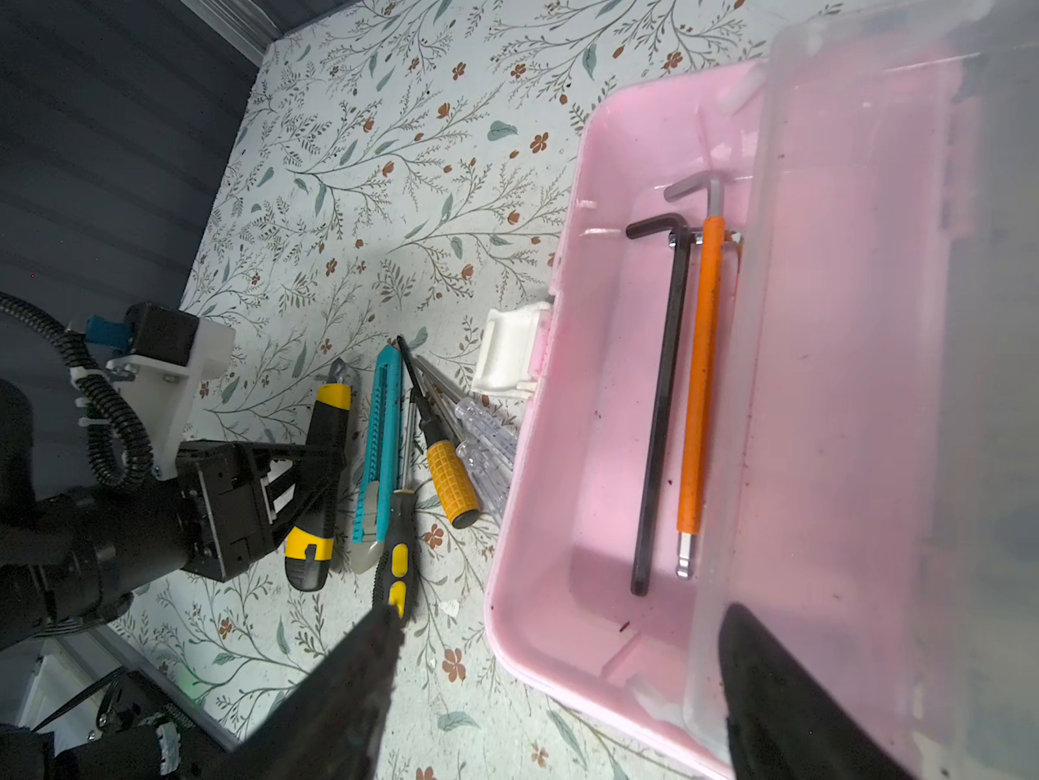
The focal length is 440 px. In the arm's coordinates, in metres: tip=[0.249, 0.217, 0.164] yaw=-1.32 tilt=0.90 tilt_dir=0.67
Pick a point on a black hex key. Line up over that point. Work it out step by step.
Black hex key: at (663, 405)
Where the gripper would land: (686, 577)
Offset right in the picture ≈ -0.003 m
Offset up in the picture ≈ 0.082 m
Picture right, in the arm's axes = (cos(yaw), sin(yaw)) = (cos(-1.32), sin(-1.32)) = (0.248, -0.969)
Picture up, in the arm's axes = (-sin(yaw), cos(yaw)) = (0.969, 0.248)
Move = offset right × picture right + offset up × picture up = -0.003 × (0.248, -0.969) + 0.082 × (0.969, 0.248) = (0.079, 0.023) m
New position = tip + move = (0.249, 0.217) + (0.079, 0.023) = (0.328, 0.240) m
Distance to move = √(0.079² + 0.023²) = 0.082 m
Lined up before the move (within 0.02 m)? 0.082 ≥ 0.02, so no
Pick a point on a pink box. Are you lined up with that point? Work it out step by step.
Pink box: at (532, 473)
Where the gripper would land: (686, 577)
Offset right in the picture ≈ -0.056 m
Offset up in the picture ≈ 0.045 m
Picture right, in the arm's axes = (cos(yaw), sin(yaw)) = (cos(-1.32), sin(-1.32)) = (0.248, -0.969)
Picture up, in the arm's axes = (-sin(yaw), cos(yaw)) = (0.969, 0.248)
Move = offset right × picture right + offset up × picture up = -0.056 × (0.248, -0.969) + 0.045 × (0.969, 0.248) = (0.030, 0.065) m
New position = tip + move = (0.249, 0.217) + (0.030, 0.065) = (0.279, 0.282) m
Distance to move = √(0.030² + 0.065²) = 0.072 m
Lined up (within 0.02 m)? 0.072 ≥ 0.02, so no
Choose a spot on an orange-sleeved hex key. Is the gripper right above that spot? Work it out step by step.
Orange-sleeved hex key: at (701, 377)
Where the gripper would land: (686, 577)
Offset right in the picture ≈ 0.018 m
Offset up in the picture ≈ 0.092 m
Picture right, in the arm's axes = (cos(yaw), sin(yaw)) = (cos(-1.32), sin(-1.32)) = (0.248, -0.969)
Picture up, in the arm's axes = (-sin(yaw), cos(yaw)) = (0.969, 0.248)
Move = offset right × picture right + offset up × picture up = 0.018 × (0.248, -0.969) + 0.092 × (0.969, 0.248) = (0.094, 0.005) m
New position = tip + move = (0.249, 0.217) + (0.094, 0.005) = (0.343, 0.222) m
Distance to move = √(0.094² + 0.005²) = 0.094 m
Lined up (within 0.02 m)? 0.094 ≥ 0.02, so no
